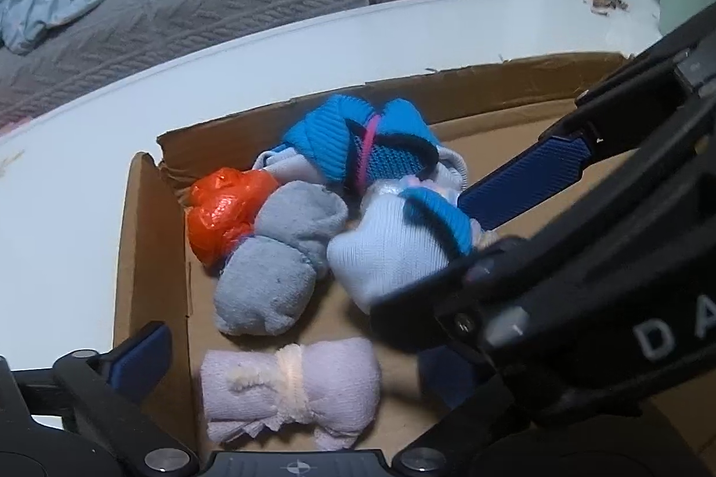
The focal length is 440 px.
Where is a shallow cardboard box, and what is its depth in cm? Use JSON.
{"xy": [151, 245], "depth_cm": 19.0}
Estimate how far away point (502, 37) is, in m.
0.334
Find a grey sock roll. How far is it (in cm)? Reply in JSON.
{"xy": [275, 256], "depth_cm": 16.9}
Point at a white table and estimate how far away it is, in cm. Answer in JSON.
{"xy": [38, 216], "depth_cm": 27.9}
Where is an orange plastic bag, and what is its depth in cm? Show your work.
Pixel: (226, 210)
Edge pixels: (188, 242), (260, 169)
Apparent size = sqrt((260 - 188)^2 + (242 - 169)^2) = 103 px
Real size: about 4.8 cm
Distance from the camera = focal length * real size / apparent size = 440 * 4.8 / 103 = 20.5 cm
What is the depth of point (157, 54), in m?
0.948
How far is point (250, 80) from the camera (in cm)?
33.7
